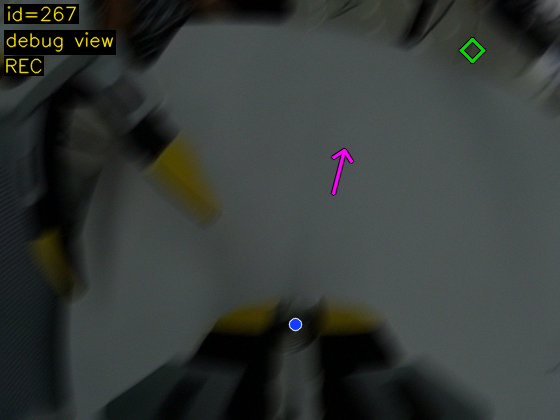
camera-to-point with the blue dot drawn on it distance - 4.3 inches
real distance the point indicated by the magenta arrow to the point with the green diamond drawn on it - 101.0 inches
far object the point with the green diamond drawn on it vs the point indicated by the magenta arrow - the point with the green diamond drawn on it
